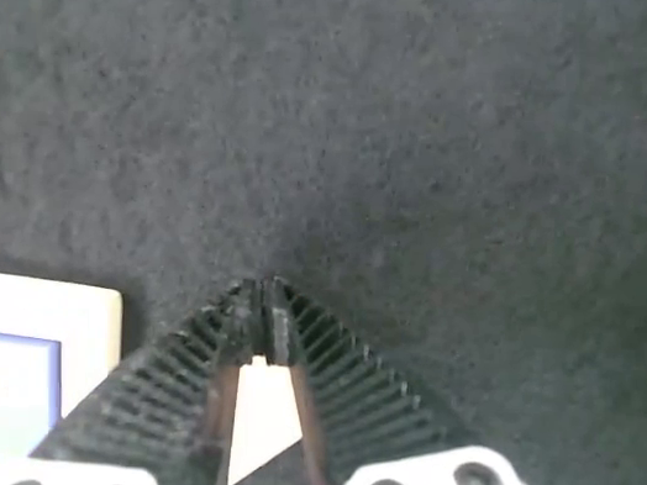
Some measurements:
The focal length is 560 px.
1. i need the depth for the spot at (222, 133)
~11.8 centimeters
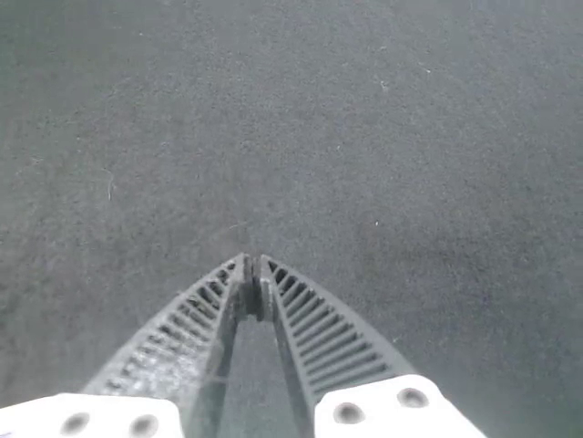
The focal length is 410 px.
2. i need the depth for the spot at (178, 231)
~20.9 centimeters
